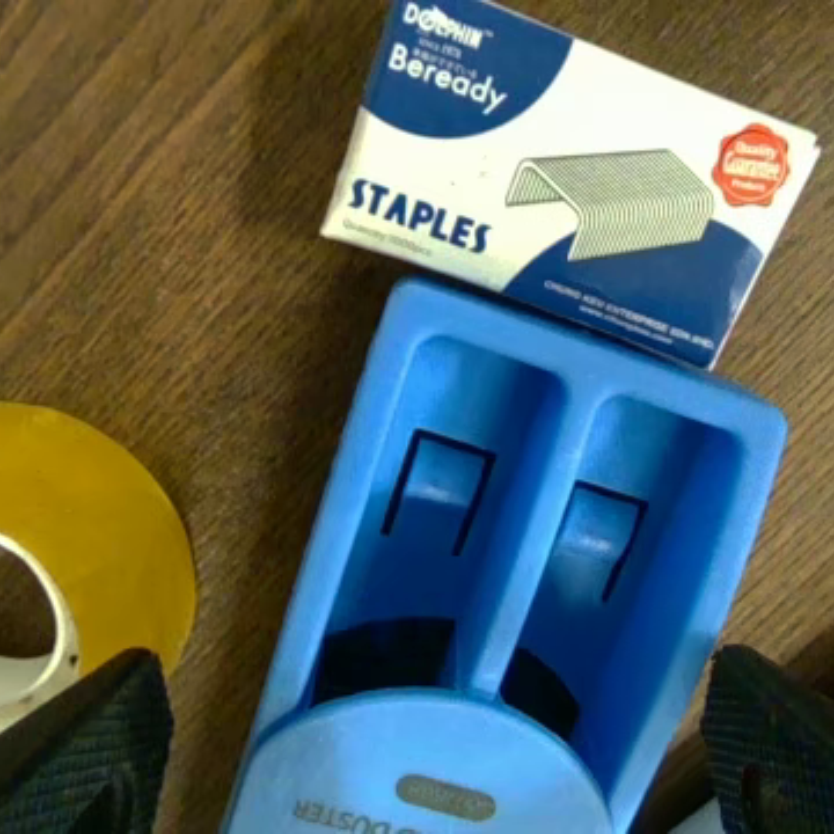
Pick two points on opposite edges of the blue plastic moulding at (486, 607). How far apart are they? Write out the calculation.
Physical size: about 5.2 cm
Edge pixels: (308, 550), (699, 676)
Size in pixels = sqrt((699 - 308)^2 + (676 - 550)^2) = 411 px
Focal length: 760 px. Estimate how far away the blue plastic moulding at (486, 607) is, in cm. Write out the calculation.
Depth = focal length * physical size / size in pixels = 760 * 5.2 / 411 = 9.6 cm
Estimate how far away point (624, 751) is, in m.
0.097
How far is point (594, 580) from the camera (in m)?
0.103
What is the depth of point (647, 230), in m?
0.088
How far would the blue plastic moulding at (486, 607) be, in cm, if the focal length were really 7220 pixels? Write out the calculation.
Depth = focal length * physical size / size in pixels = 7220 * 5.2 / 411 = 91.3 cm
